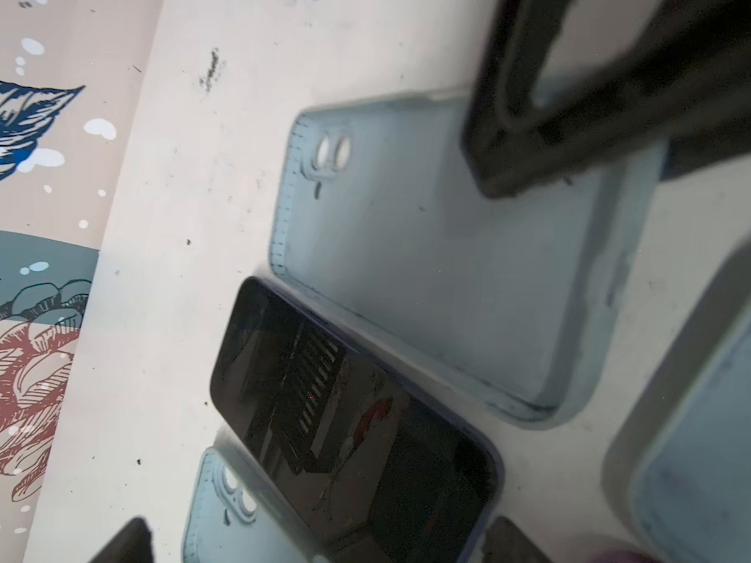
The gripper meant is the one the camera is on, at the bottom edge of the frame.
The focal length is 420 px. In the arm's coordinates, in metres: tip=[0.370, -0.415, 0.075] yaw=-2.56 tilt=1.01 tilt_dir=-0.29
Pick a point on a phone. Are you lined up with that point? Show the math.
Phone: at (381, 468)
Spot straight below the gripper: (439, 499)
Gap right in the image ≈ -0.023 m
Gap up in the image ≈ 0.007 m
Image right, in the arm's axes = (cos(yaw), sin(yaw)) = (cos(-2.56), sin(-2.56)) = (-0.836, -0.549)
Image up, in the arm's axes = (-sin(yaw), cos(yaw)) = (0.549, -0.836)
Move = gap right × image right + gap up × image up = -0.023 × (-0.836, -0.549) + 0.007 × (0.549, -0.836) = (0.023, 0.007) m
Goal = tip + move = (0.370, -0.415) + (0.023, 0.007) = (0.393, -0.408) m
Length of the move = √(0.023² + 0.007²) = 0.024 m
Lined up (within 0.02 m)? 0.024 ≥ 0.02, so no
